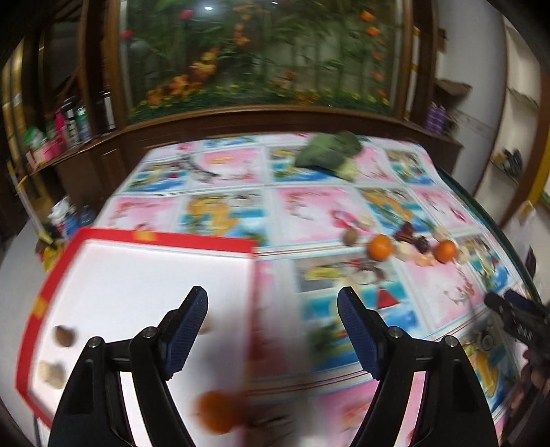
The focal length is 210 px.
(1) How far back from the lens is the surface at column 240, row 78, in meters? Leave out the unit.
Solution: 0.918
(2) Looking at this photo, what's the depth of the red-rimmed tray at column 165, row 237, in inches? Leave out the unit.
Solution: 8.3
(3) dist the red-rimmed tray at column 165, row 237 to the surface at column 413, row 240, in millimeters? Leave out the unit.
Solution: 305
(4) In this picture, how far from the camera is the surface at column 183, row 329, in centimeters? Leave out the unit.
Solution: 7.7
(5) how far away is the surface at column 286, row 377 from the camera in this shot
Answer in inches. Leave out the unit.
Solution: 5.5
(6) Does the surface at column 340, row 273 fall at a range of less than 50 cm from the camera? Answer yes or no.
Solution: Yes.
